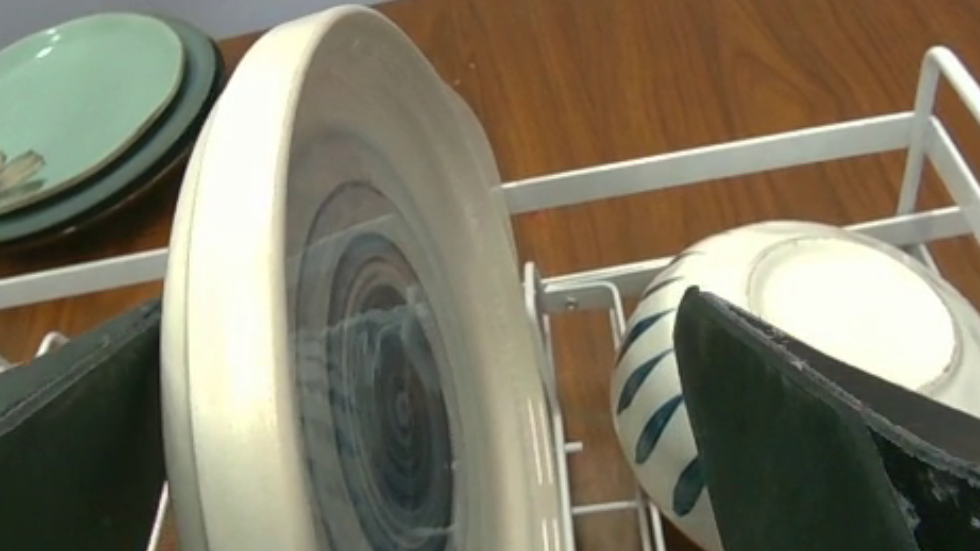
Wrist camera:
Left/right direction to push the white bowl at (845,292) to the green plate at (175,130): left.
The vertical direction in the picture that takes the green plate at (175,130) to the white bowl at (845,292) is down.
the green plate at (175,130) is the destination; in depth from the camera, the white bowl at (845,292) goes farther
